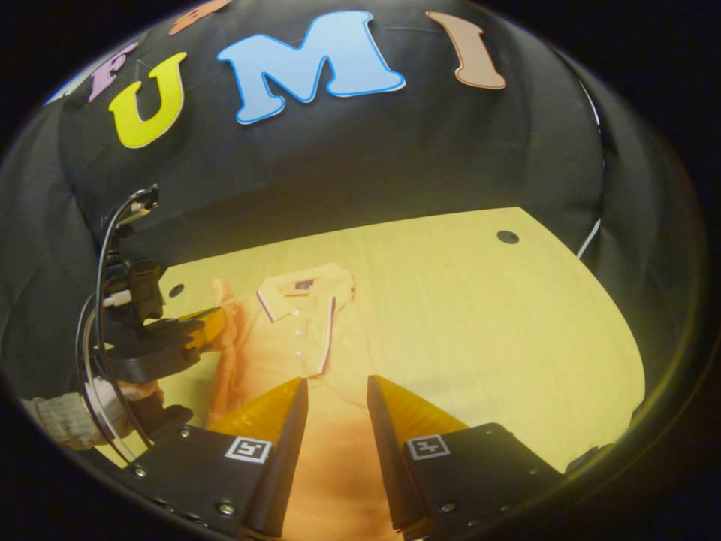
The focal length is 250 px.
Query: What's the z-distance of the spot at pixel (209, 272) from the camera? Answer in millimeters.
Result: It's about 548 millimeters away.
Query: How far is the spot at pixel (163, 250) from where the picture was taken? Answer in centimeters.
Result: The depth is 55.5 centimeters.
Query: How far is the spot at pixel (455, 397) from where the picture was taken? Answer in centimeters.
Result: The spot at pixel (455, 397) sits about 23.4 centimeters away.
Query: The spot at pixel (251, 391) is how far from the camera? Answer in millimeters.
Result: 266 millimeters.
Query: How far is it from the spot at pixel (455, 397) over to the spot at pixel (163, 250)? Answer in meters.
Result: Roughly 0.824 meters in a straight line.
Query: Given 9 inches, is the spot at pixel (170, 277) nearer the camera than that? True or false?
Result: False
